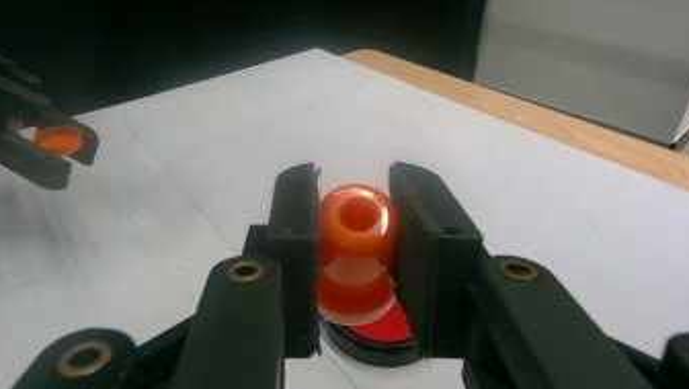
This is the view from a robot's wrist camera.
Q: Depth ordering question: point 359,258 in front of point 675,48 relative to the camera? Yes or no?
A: Yes
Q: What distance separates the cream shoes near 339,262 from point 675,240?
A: No cream shoes in view, so I can't say.
